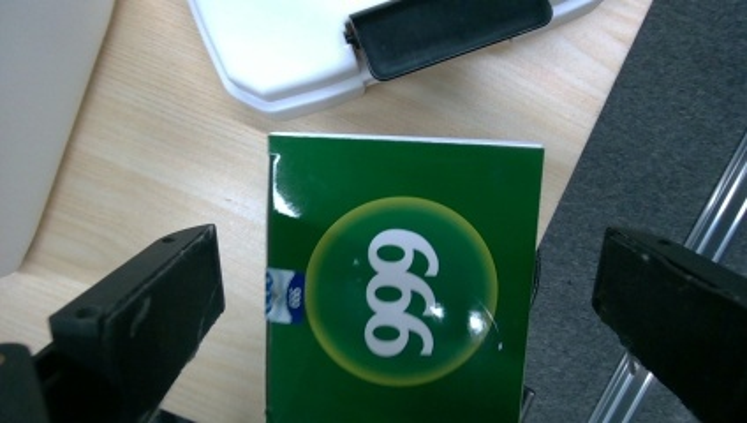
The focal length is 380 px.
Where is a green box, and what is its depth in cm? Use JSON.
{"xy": [402, 214], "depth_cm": 10.4}
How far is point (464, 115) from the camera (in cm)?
17.6
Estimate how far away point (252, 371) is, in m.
0.19
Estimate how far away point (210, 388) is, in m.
0.19
